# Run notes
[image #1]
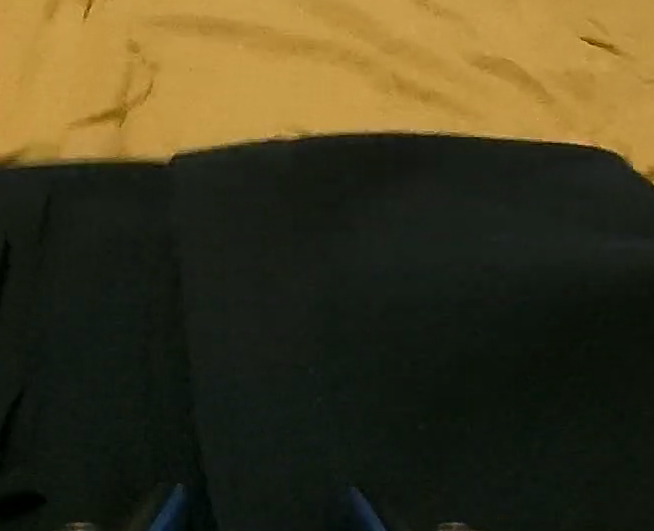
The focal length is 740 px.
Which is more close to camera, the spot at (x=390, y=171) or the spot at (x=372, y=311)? The spot at (x=372, y=311).
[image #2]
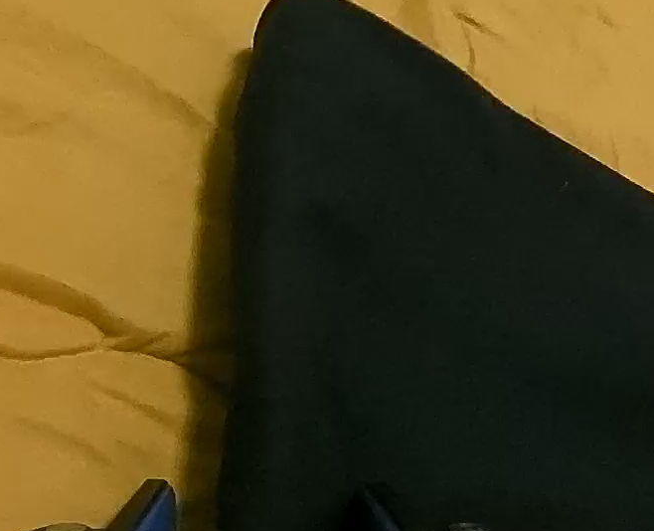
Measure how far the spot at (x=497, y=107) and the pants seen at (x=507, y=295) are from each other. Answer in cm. 7.3 centimeters.
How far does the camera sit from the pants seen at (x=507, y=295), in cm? 17.6 centimeters.
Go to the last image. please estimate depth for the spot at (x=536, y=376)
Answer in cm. 17.1 centimeters.
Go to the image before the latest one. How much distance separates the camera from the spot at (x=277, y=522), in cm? 14.9 centimeters.
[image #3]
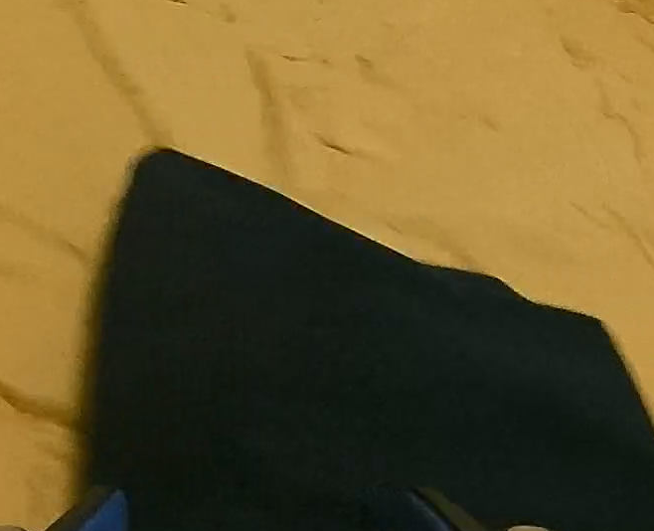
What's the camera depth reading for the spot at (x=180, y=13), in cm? 44.2 centimeters.
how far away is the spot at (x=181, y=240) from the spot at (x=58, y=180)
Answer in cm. 8.0 centimeters.
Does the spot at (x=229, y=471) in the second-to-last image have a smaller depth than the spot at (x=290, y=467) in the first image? Yes.
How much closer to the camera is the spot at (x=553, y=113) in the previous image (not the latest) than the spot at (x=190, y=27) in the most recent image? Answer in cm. 11.5 centimeters.
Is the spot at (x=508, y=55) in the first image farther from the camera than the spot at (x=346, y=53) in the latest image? No.
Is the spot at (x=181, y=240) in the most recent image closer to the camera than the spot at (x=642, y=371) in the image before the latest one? No.
